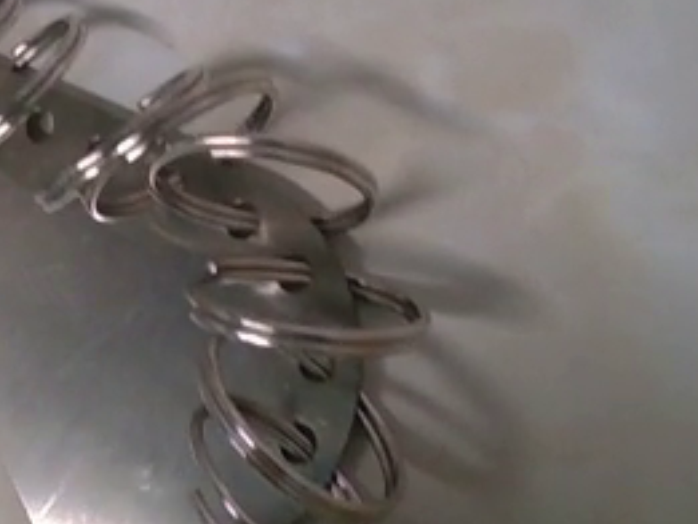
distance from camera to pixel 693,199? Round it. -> Maybe 10 cm.
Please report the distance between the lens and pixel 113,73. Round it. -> Approximately 12 cm.
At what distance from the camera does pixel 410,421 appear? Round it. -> About 10 cm from the camera.
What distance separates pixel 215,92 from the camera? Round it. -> Pixel 215,92 sits about 12 cm away.
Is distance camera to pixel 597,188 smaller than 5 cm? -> No.
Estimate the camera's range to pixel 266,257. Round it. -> It's 11 cm away.
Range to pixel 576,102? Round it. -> Estimated at 10 cm.
